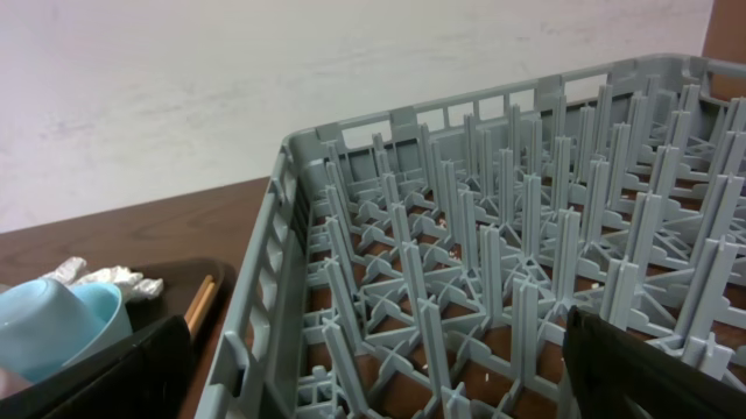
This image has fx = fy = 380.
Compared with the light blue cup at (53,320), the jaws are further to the right in the image.
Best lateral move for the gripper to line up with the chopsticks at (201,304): left.
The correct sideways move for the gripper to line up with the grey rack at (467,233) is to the right.
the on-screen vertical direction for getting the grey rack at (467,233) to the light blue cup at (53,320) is down
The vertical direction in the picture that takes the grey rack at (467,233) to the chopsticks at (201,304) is down.
